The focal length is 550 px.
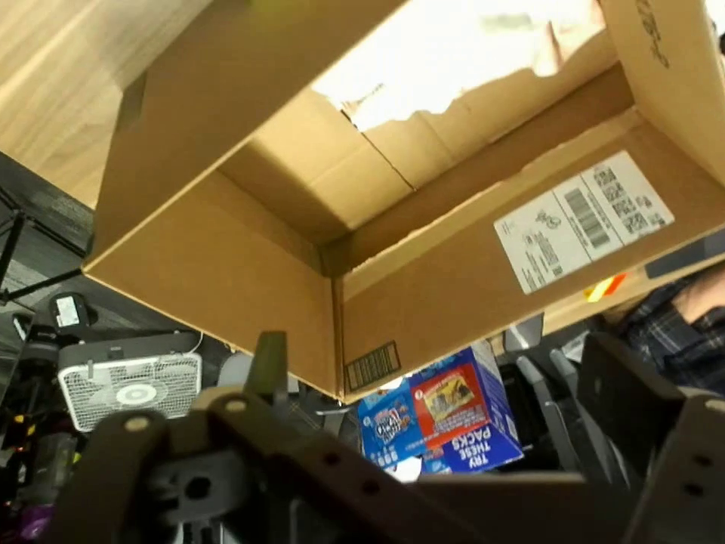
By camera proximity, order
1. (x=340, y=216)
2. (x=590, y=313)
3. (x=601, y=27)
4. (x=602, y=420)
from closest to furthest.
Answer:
1. (x=602, y=420)
2. (x=601, y=27)
3. (x=340, y=216)
4. (x=590, y=313)

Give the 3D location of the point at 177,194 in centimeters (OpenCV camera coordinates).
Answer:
(-13.6, -5.7, 39.7)

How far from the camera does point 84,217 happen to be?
5.475 feet

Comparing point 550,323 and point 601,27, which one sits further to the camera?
point 550,323

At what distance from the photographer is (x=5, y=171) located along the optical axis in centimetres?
149.7

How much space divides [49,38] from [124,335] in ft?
5.785

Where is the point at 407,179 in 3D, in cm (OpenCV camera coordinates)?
(6.0, -12.7, 76.4)

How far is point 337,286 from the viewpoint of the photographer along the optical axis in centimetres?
77.3

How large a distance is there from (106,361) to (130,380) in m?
0.172

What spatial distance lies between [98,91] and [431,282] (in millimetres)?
442

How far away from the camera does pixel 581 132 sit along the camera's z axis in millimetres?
660

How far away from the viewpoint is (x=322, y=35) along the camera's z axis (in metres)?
0.366

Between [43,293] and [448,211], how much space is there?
5.726ft

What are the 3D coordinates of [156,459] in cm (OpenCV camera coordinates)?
(-3.8, 3.5, 10.1)

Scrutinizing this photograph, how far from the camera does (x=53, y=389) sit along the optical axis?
214.9 centimetres

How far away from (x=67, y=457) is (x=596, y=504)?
2664mm

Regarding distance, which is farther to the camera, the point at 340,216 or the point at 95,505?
the point at 340,216

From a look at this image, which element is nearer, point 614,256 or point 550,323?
point 614,256

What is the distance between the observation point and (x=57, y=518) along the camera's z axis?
0.266ft

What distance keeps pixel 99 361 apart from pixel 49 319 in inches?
9.46

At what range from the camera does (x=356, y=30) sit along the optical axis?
340 mm

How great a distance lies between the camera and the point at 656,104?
0.551m

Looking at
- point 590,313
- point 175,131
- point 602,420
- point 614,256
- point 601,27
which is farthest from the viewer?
point 590,313
